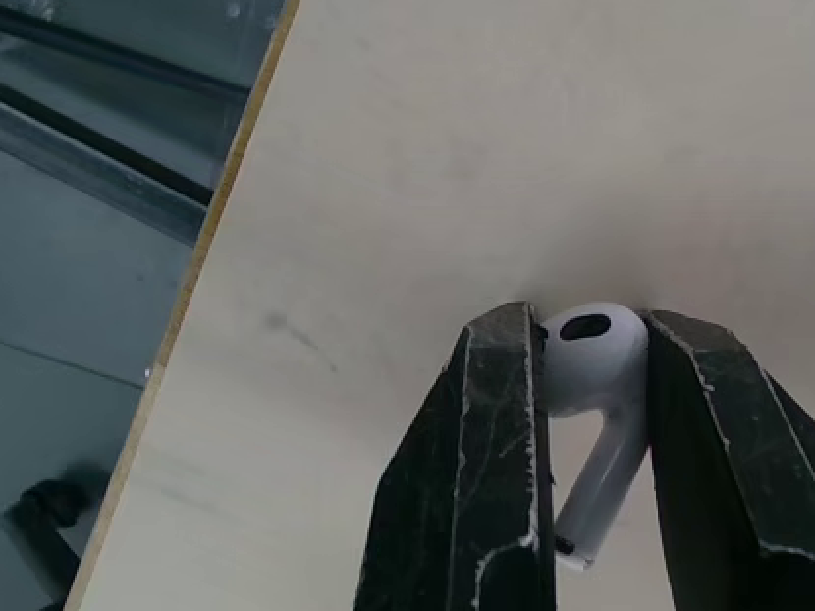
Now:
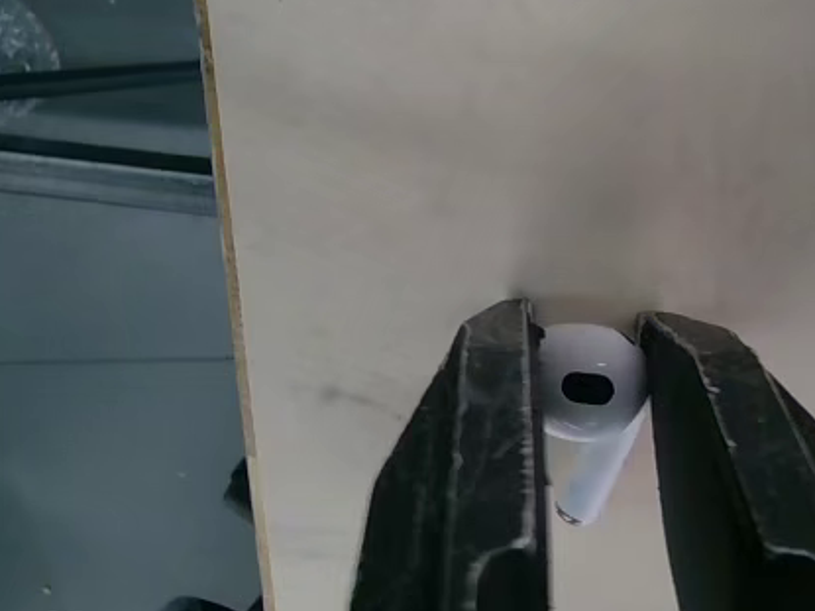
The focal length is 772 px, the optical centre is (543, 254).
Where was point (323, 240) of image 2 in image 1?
[340, 163]
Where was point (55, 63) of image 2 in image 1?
[47, 19]
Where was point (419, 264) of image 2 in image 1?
[420, 219]
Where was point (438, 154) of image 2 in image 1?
[483, 121]
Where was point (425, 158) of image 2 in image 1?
[469, 120]
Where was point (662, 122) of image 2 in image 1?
[693, 165]
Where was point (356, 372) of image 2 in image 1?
[311, 308]
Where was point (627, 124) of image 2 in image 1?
[661, 156]
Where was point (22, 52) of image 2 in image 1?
out of view
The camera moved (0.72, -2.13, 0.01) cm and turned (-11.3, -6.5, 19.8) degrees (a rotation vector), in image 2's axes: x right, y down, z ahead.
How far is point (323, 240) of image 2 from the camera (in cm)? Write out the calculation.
Same point in image 1: (340, 163)
Lens distortion: small
Corrected for the turn = (340, 163) rotated by (11.3, 6.5, -19.8) degrees = (380, 72)
Parallax in y = 72 - 240 = -168 px
Pixels from centre = 72 - 254 = -182 px
Depth = (focal length * move down - pixels from centre * move ahead) / parallax = (772 * (-2.13) - (-182) * 0.01) / (-168) = (-1644.36 - (-1.82)) / (-168) = -1642.54 / (-168) = 9.8 cm
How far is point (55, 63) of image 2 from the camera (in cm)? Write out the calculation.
Same point in image 1: (47, 19)
Lens distortion: too large to triangulate
Depth ~ 80.7 cm
